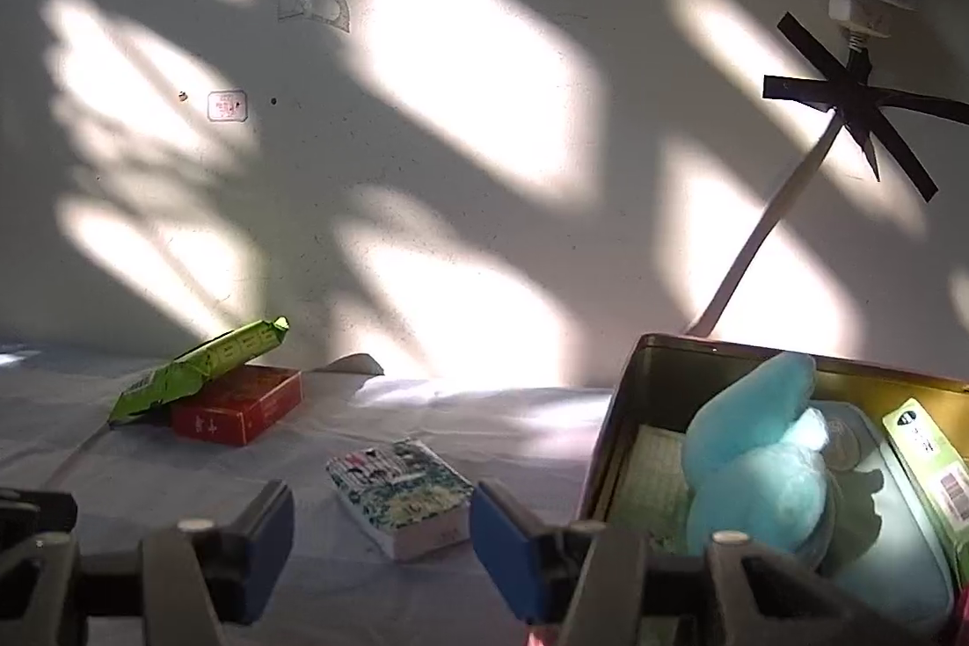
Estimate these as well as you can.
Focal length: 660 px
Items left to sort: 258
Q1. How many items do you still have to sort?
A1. I still have 258 items to sort.

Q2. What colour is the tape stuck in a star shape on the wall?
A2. The tape on the wall is black.

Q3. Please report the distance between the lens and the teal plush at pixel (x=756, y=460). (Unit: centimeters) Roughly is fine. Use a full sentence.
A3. The teal plush at pixel (x=756, y=460) sits 22 centimeters from the camera.

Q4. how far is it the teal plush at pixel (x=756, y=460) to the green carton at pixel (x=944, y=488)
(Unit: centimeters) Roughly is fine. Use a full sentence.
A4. The teal plush at pixel (x=756, y=460) and the green carton at pixel (x=944, y=488) are 14 centimeters apart.

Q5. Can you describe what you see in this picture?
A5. Two gripper jaws reach over a cloth-covered surface with a few small packages on it, next to an open bin holding a fluffy toy and other items, in front of a sunlit wall.

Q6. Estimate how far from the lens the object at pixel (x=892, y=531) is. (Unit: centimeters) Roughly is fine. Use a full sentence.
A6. From where the picture was taken, the object at pixel (x=892, y=531) is about 23 centimeters away.

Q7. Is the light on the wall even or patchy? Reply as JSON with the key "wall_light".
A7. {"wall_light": "patchy"}

